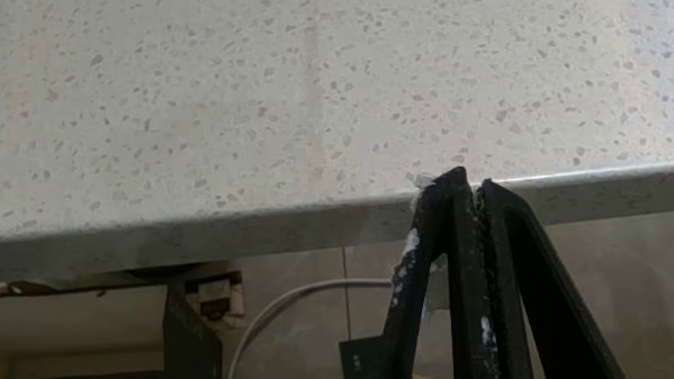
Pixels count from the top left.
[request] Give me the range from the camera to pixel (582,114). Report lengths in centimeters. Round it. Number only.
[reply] 28
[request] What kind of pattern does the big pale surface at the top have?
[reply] Scattered grey speckles
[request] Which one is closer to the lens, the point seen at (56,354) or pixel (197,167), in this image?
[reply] pixel (197,167)
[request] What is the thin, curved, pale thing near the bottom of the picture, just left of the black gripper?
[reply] Cable
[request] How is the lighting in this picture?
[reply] It is fairly dim, with a soft shine along the edge of the pale surface.
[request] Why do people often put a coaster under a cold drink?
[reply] It keeps water that forms on the outside of the glass from marking the table.
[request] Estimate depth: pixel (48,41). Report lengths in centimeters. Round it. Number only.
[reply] 32
